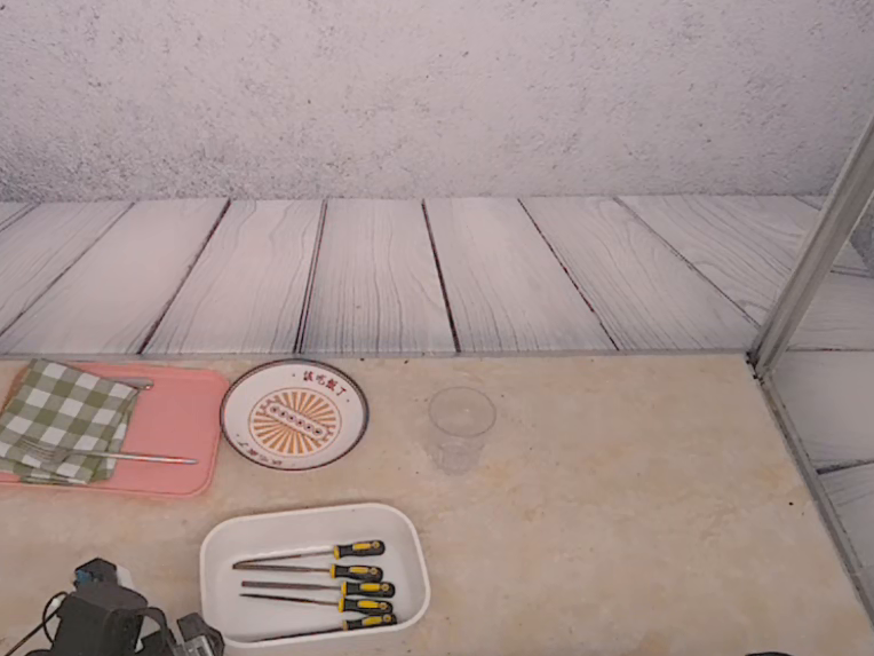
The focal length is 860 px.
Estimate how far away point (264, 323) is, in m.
1.234
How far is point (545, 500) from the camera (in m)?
1.082
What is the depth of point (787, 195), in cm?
107.8
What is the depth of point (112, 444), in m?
1.127
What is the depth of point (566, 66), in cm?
95.3
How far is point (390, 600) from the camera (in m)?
0.978
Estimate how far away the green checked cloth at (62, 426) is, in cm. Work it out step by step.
Physical size ≈ 17.3 cm
Edge pixels: (2, 408), (122, 443)
Apparent size = √((122 − 2)² + (443 − 408)²) = 125 px
Distance from the camera = focal length × physical size ÷ apparent size = 860 × 17.3 ÷ 125 = 119.0 cm
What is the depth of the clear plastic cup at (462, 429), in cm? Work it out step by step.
Physical size ≈ 11.0 cm
Edge pixels: (462, 386), (462, 472)
Apparent size = 472 − 386 = 86 px
Distance from the camera = focal length × physical size ÷ apparent size = 860 × 11.0 ÷ 86 = 110.0 cm
